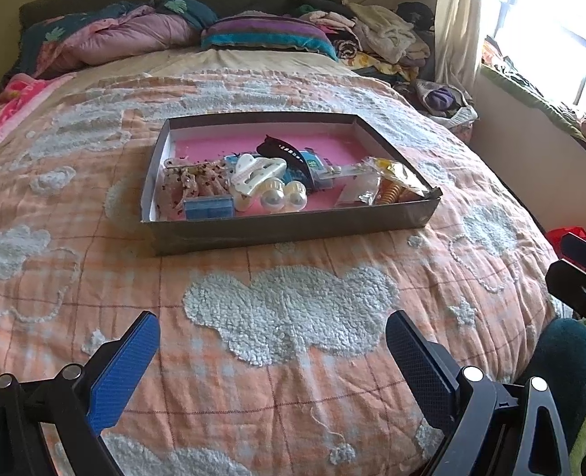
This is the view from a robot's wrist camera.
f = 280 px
Taking depth into account, the orange checked quilt at (x=290, y=312) and the small blue case at (x=209, y=208) are 10.9 centimetres apart.
The range from the camera to the orange checked quilt at (x=290, y=312) is 21.6 centimetres.
The shallow grey box at (x=294, y=229) appears at a camera distance of 24.6 centimetres.
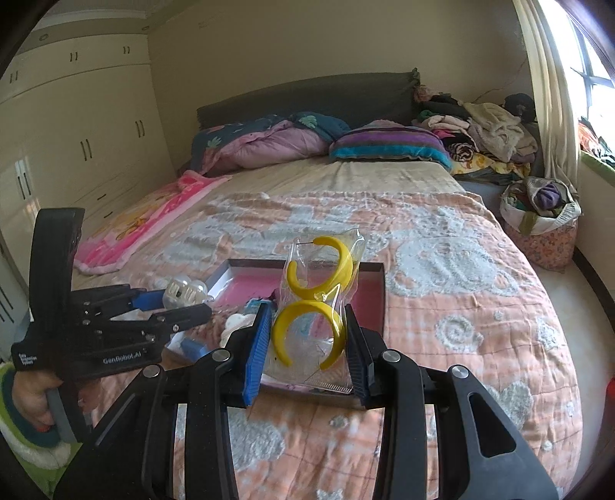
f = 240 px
Taking depth into account, the surface at (x=278, y=417) and the surface at (x=316, y=162) are 121.9 centimetres apart.
The range from the camera to the surface at (x=251, y=449) is 19.1 centimetres.
The surface at (x=246, y=263) appears at a camera distance of 44.9 centimetres.
